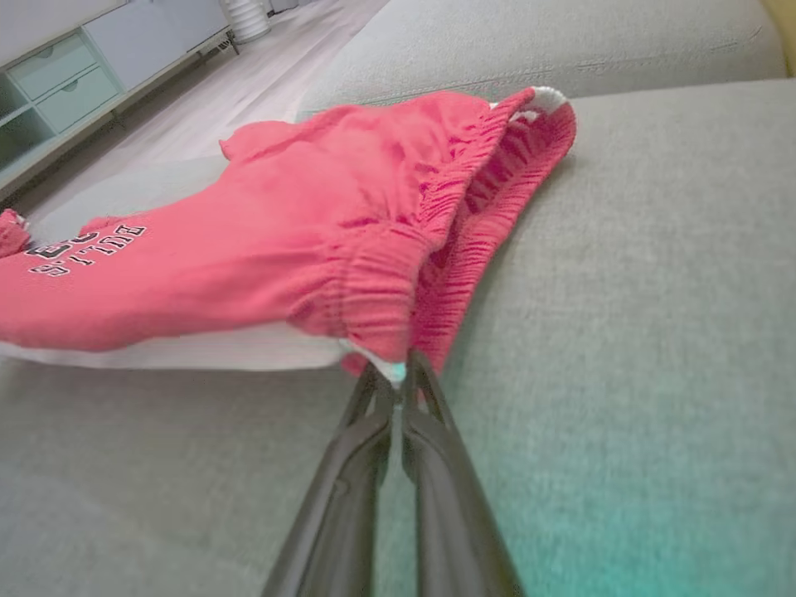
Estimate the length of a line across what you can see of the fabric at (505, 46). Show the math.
Physical span ≈ 49.4 cm
Edges: (332, 61), (772, 24)
Span in the image = sqrt((772 - 332)^2 + (61 - 24)^2) = 442 px
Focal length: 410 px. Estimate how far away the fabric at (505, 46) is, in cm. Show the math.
Distance from the camera = focal length * physical span / span in the image = 410 * 49.4 / 442 = 45.8 cm
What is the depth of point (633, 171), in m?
0.184
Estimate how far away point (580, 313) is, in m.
0.141
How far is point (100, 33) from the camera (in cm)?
188.0
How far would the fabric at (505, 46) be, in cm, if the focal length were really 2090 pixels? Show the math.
Distance from the camera = focal length * physical span / span in the image = 2090 * 49.4 / 442 = 233.6 cm
